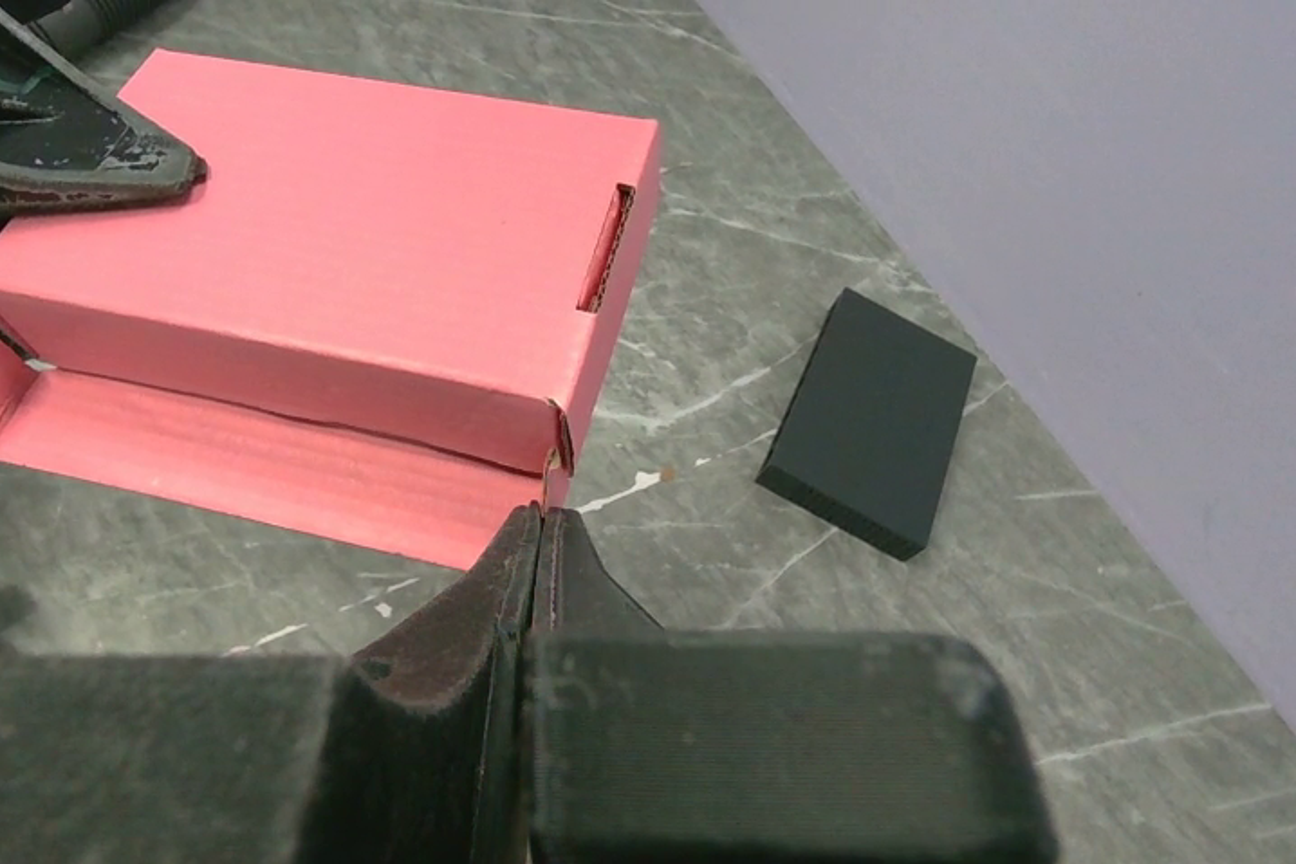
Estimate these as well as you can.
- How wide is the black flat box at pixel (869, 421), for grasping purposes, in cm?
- 10.3cm
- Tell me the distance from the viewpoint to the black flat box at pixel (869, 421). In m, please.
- 0.477m
